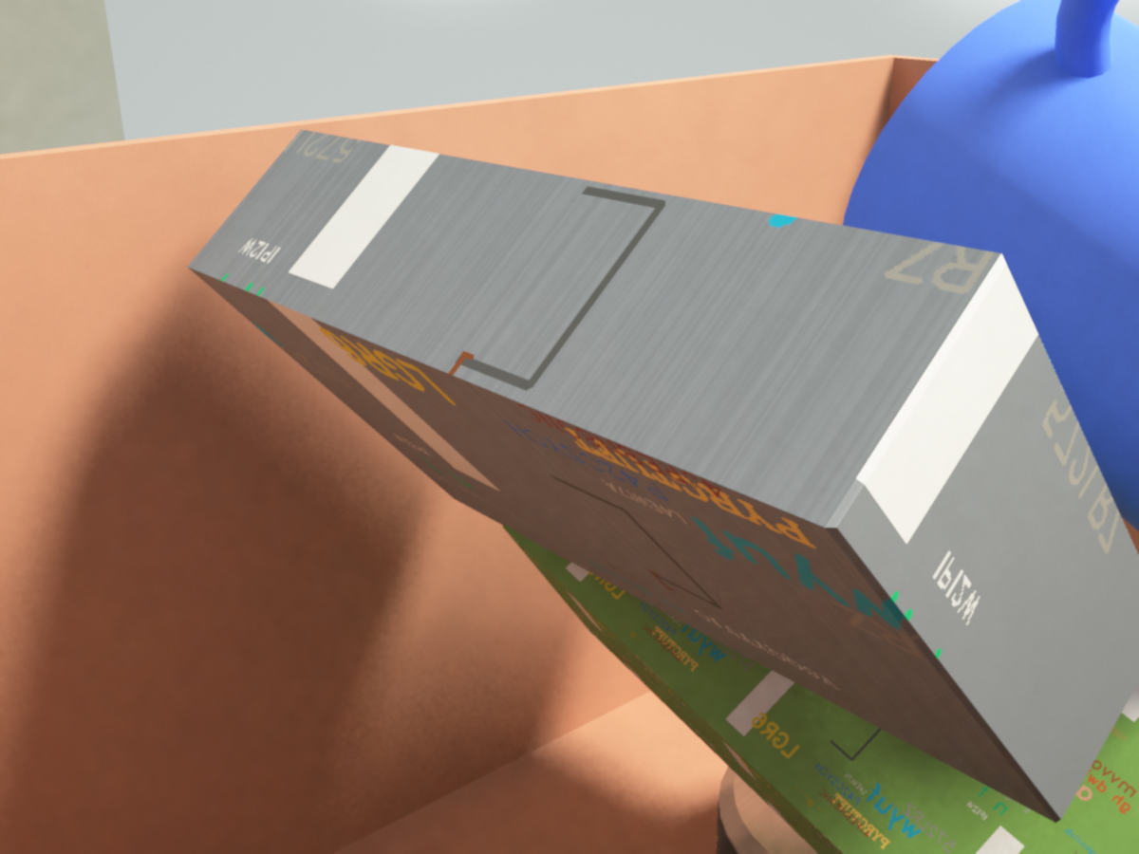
[request] Camera-to-box @ (728, 429) range?
[reply] The camera is 151 millimeters from the box @ (728, 429).
[request] What's the camera depth reading for pixel (249, 617)?
[reply] Depth: 328 millimeters.
[request] What is the depth value of pixel (987, 466)?
[reply] About 153 millimeters from the camera.
[request] How far back from the lens is pixel (1041, 16)?
[reply] 245 millimeters or so.
[request] Given pixel (745, 603) and pixel (326, 345), return the one farther from the camera.
[reply] My answer is pixel (326, 345).
[request] What distance separates pixel (450, 670) from the camera?
[reply] Roughly 381 millimeters from the viewpoint.
